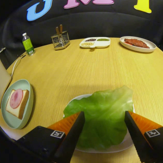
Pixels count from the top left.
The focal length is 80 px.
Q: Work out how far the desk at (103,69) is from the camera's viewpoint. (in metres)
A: About 0.252 metres
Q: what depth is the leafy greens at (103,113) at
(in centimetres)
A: About 13.3 centimetres
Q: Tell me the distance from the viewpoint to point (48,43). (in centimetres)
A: About 67.3 centimetres
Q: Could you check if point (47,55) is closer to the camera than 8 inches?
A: No
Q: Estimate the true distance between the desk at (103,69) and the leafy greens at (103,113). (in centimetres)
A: About 16.3 centimetres
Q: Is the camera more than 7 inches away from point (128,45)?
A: Yes
